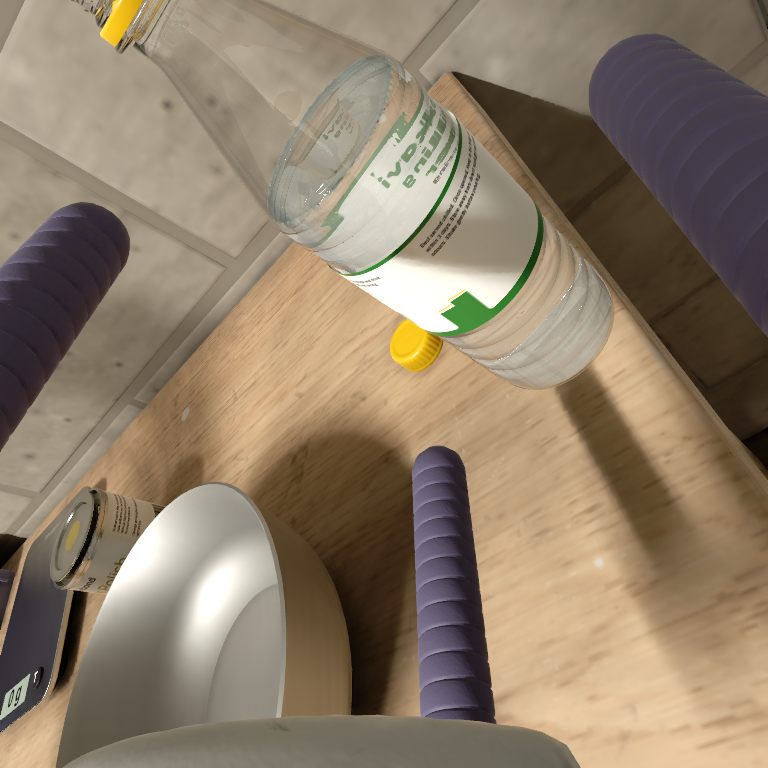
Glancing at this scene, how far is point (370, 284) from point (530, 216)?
0.06m

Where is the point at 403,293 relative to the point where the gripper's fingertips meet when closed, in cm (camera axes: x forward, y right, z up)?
(5.0, 0.7, 0.6)

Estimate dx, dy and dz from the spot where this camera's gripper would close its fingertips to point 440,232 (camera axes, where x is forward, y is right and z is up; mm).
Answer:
(32, 18, 22)

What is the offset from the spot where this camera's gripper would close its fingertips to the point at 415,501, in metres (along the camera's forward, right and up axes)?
(0.026, 0.010, -0.060)

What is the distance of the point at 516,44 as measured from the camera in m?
0.43

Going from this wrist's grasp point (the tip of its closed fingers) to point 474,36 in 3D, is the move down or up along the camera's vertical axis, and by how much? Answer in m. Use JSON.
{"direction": "up", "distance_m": 0.239}

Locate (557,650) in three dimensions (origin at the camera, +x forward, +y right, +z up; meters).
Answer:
(0.202, 0.063, -0.097)

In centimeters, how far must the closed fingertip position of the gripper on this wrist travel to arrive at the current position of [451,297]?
5.6

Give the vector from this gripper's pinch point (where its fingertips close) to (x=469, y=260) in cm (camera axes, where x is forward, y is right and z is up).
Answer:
(4.2, 2.8, 1.6)

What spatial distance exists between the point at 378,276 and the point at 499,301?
0.148 feet

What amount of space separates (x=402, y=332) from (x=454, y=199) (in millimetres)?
153

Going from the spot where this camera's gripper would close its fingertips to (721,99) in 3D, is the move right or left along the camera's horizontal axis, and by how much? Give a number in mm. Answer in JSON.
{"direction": "right", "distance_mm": 43}

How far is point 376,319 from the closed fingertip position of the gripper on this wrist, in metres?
0.23

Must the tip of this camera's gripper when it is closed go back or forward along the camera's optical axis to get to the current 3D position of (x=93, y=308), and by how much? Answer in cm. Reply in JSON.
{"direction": "back", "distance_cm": 2.9}

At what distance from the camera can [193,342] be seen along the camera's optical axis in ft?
1.92

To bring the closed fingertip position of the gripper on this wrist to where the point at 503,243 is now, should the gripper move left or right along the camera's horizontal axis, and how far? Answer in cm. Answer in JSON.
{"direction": "right", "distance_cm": 4.0}

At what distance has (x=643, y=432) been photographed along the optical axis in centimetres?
21.0

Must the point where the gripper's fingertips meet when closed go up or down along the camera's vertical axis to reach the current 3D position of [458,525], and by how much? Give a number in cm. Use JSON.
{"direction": "down", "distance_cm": 6.4}

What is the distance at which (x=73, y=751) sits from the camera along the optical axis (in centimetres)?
30.0

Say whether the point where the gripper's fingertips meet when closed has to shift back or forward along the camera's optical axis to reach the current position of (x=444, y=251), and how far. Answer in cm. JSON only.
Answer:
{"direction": "forward", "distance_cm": 3.6}
